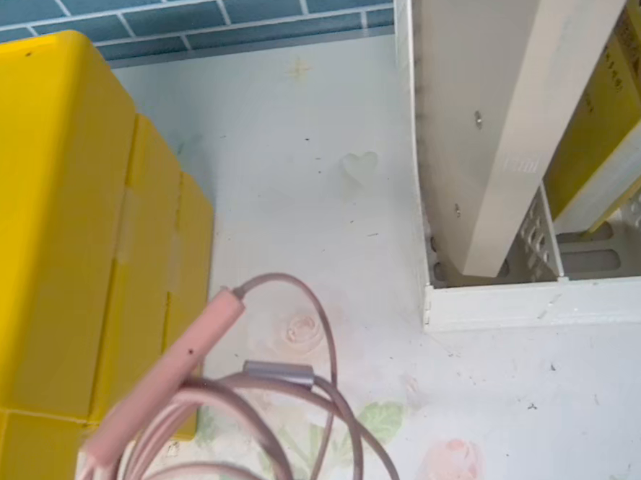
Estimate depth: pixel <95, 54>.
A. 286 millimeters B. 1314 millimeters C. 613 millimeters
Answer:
A
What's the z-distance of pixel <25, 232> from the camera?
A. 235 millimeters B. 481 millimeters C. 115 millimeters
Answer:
A
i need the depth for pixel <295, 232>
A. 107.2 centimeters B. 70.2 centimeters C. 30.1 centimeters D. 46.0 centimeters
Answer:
D
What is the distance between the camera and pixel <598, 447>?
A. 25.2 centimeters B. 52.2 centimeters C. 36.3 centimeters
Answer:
C
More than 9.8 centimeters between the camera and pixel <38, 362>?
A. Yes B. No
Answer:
A
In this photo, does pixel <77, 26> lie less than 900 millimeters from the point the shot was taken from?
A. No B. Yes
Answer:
B
